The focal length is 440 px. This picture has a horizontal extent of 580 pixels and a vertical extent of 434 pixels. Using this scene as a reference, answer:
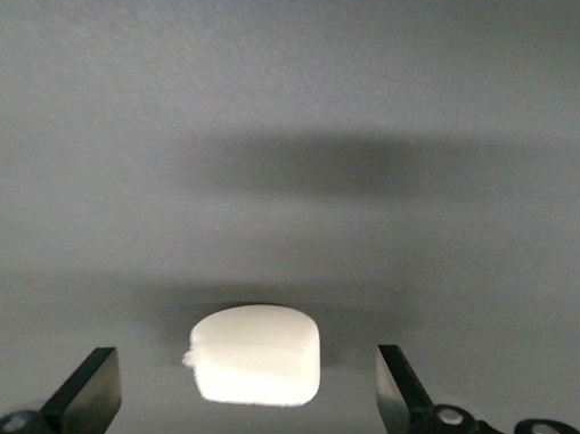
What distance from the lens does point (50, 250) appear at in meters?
0.23

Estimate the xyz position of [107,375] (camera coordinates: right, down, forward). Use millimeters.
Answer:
(-59, 51, 142)

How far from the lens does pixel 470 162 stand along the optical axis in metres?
0.22

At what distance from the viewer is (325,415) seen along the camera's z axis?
26.2 cm

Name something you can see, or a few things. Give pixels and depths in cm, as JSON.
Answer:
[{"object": "bun", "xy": [256, 353], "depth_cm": 20.7}]

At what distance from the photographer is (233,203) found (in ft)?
0.74

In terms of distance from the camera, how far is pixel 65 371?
0.25 meters

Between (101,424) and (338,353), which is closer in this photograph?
(101,424)

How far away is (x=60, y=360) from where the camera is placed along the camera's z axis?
245 millimetres

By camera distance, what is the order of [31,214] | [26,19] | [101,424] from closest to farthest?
[101,424]
[26,19]
[31,214]

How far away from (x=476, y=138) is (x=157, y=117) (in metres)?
0.16

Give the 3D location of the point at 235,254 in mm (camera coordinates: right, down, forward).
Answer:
(-29, 20, 233)

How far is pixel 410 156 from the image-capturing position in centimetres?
22.2

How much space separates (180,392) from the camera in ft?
0.83

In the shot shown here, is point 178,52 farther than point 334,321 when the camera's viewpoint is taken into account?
No

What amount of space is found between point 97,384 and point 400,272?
0.16 m

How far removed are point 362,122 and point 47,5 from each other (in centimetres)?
15.7

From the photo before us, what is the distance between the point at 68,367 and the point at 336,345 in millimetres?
152
